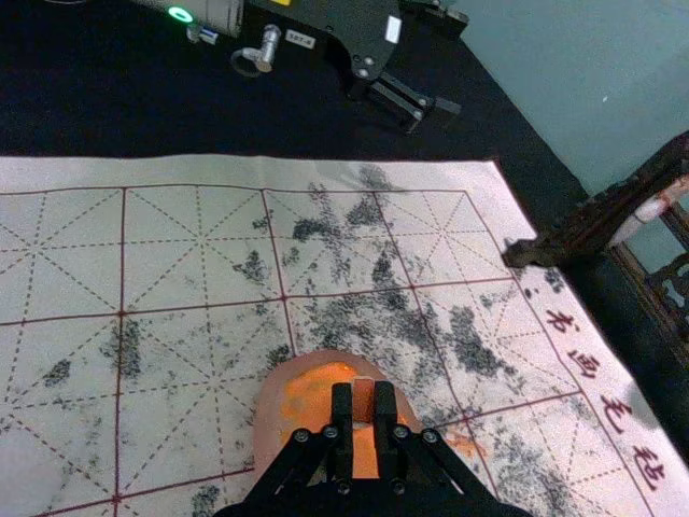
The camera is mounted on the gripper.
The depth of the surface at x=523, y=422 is 0.273 meters.
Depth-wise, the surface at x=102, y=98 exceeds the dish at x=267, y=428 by 0.129 meters.
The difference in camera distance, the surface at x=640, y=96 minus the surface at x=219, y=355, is 0.156 meters.
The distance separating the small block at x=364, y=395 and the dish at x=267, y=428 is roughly 0.092 meters.
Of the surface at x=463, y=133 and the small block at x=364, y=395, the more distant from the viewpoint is the surface at x=463, y=133.
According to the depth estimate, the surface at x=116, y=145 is 0.325 meters from the camera.
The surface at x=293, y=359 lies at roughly 0.248 meters from the camera.
